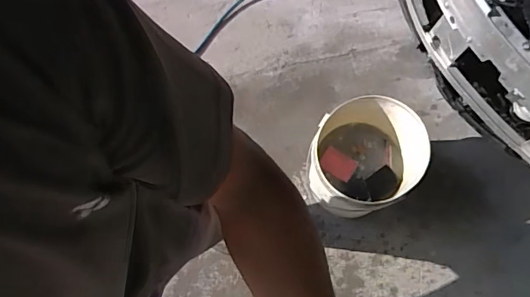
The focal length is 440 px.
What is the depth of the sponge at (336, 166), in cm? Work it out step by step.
Edges: (322, 154), (353, 173)
Physical size: about 11.2 cm
Size in the image = sqrt((353 - 322)^2 + (173 - 154)^2) = 36 px
Distance from the camera = focal length * physical size / size in the image = 440 * 11.2 / 36 = 136.9 cm
